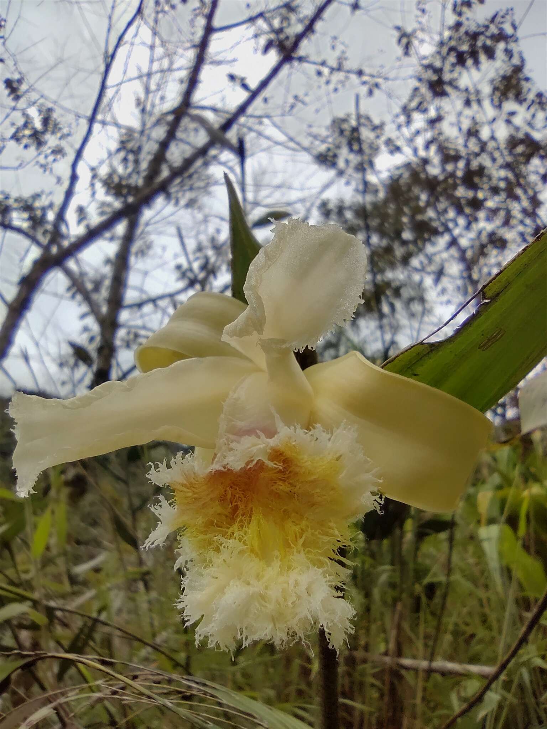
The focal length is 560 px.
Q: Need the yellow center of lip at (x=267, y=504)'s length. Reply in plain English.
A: It measures roughly 0.047m.
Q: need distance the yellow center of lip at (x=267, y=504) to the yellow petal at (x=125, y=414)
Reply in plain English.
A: Close to 0.050m.
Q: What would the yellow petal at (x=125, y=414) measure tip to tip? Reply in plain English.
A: Roughly 0.074m.
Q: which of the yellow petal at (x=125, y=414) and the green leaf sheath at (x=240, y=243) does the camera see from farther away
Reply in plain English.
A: The green leaf sheath, by depth.
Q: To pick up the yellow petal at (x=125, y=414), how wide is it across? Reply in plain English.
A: That'd be about 0.019m.
